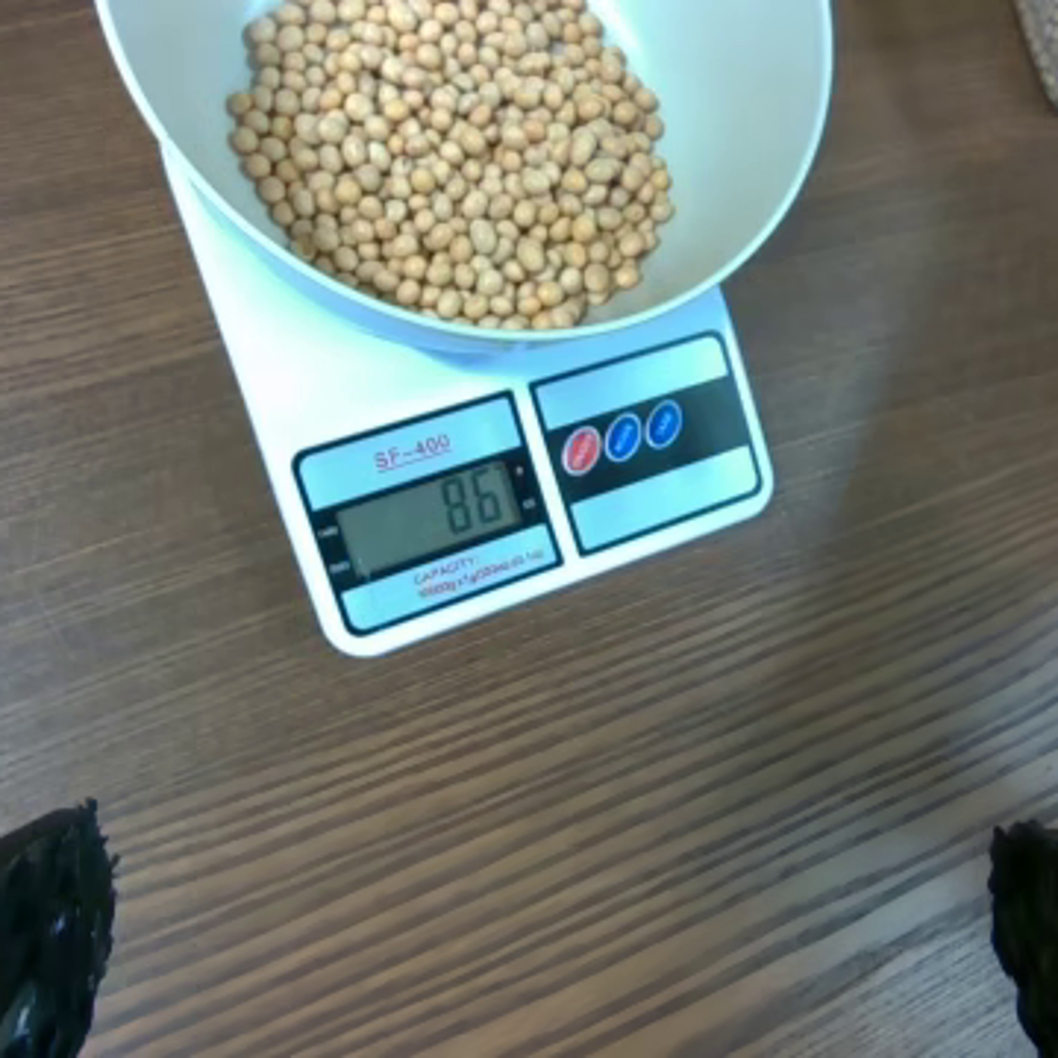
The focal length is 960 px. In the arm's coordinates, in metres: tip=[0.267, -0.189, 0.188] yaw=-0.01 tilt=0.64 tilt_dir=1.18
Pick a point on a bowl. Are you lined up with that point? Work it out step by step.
Bowl: at (733, 57)
Spot straight below the gripper: (395, 724)
Error right in the picture ≈ 0.079 m
Error up in the picture ≈ 0.187 m
Picture right, in the arm's axes = (cos(yaw), sin(yaw)) = (cos(-0.01), sin(-0.01)) = (1.000, -0.010)
Picture up, in the arm's axes = (-sin(yaw), cos(yaw)) = (0.010, 1.000)
Move = error right * picture right + error up * picture up = 0.079 * (1.000, -0.010) + 0.187 * (0.010, 1.000) = (0.081, 0.186) m
Goal = tip + move = (0.267, -0.189) + (0.081, 0.186) = (0.348, -0.003) m
Distance to move = sqrt(0.081^2 + 0.186^2) = 0.203 m
Lined up (within 0.02 m)? 0.203 >= 0.02, so no
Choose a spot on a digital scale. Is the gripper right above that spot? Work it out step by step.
Digital scale: at (486, 474)
Spot straight below the gripper: (395, 724)
Error right in the picture ≈ 0.022 m
Error up in the picture ≈ 0.075 m
Picture right, in the arm's axes = (cos(yaw), sin(yaw)) = (cos(-0.01), sin(-0.01)) = (1.000, -0.010)
Picture up, in the arm's axes = (-sin(yaw), cos(yaw)) = (0.010, 1.000)
Move = error right * picture right + error up * picture up = 0.022 * (1.000, -0.010) + 0.075 * (0.010, 1.000) = (0.023, 0.075) m
Goal = tip + move = (0.267, -0.189) + (0.023, 0.075) = (0.290, -0.114) m
Distance to move = sqrt(0.023^2 + 0.075^2) = 0.078 m
Lined up (within 0.02 m)? 0.078 >= 0.02, so no
